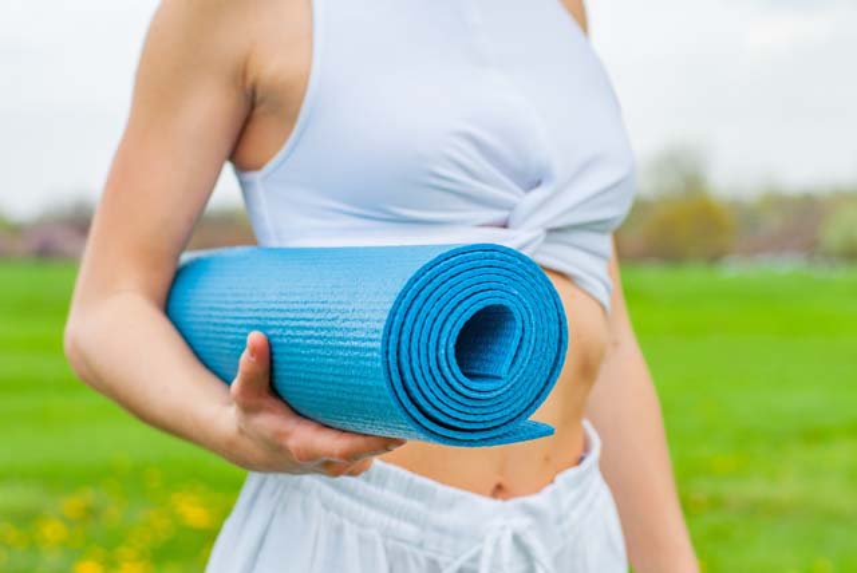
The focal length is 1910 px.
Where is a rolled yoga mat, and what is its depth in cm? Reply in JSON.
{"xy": [384, 335], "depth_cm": 165.9}
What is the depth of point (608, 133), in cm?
226.4
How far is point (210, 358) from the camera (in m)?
2.013
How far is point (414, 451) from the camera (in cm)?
209.3
